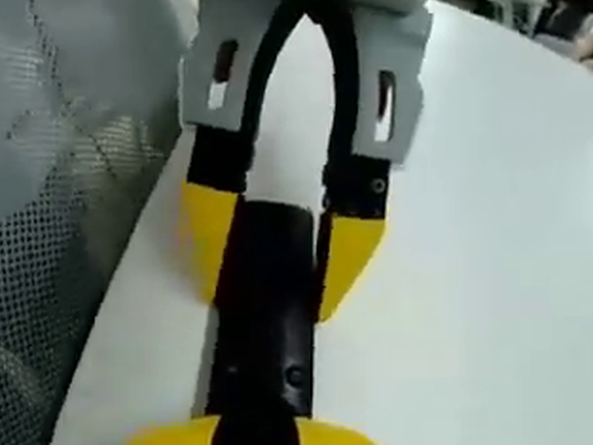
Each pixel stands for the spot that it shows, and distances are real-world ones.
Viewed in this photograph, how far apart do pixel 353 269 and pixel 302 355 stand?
0.134ft

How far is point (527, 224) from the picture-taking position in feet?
0.843

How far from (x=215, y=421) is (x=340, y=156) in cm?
10.7

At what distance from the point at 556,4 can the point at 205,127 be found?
2.390 metres

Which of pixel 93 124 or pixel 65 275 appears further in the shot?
pixel 93 124

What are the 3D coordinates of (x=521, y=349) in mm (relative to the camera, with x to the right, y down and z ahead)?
(127, 69, 189)

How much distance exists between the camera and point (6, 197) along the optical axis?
14.3 centimetres

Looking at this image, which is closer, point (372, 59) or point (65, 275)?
point (372, 59)

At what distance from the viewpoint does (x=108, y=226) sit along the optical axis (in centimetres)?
20.3

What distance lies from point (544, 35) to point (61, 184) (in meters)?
2.398

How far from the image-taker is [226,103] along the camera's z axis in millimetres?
149

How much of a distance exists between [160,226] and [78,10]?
0.443ft

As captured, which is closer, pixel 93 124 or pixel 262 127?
pixel 93 124

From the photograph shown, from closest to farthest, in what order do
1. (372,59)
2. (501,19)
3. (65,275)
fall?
1. (372,59)
2. (65,275)
3. (501,19)

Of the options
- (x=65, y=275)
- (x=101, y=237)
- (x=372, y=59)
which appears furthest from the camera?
(x=101, y=237)

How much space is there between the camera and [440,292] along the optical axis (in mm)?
204

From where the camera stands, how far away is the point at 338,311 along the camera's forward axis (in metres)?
0.186

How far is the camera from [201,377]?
0.153 metres

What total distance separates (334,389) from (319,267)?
0.053 metres

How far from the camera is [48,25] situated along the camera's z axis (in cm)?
16.1

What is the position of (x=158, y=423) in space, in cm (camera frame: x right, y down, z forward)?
(-5.2, 8.0, 13.6)

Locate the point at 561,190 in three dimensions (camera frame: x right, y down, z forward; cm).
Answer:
(23.8, -2.8, 29.9)

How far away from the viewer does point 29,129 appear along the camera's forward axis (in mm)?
157
